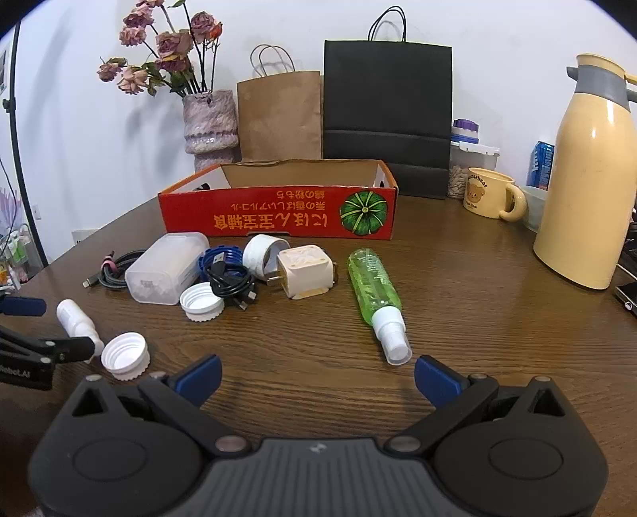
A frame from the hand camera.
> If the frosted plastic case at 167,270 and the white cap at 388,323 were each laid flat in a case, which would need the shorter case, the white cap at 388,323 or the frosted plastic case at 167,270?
The white cap
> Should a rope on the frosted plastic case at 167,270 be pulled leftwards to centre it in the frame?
No
